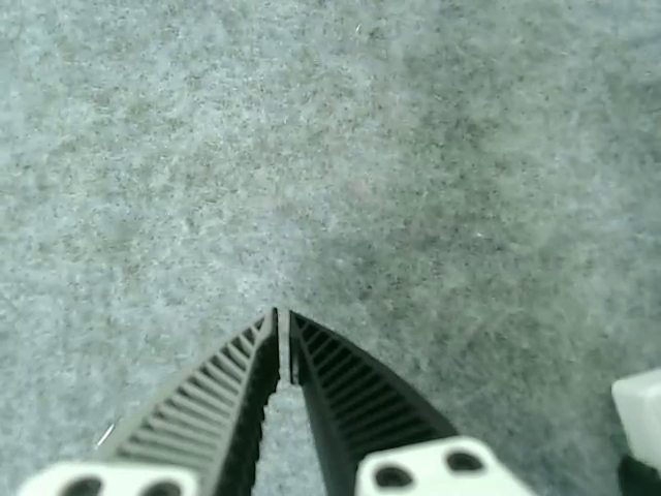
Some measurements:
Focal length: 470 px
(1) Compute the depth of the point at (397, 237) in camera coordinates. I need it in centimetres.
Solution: 16.7
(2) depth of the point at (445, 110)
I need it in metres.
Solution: 0.173
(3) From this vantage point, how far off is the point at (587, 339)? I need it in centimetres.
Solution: 16.0
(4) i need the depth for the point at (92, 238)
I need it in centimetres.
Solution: 17.1
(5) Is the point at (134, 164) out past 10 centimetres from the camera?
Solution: yep
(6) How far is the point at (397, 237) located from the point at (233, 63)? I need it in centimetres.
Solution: 9.1
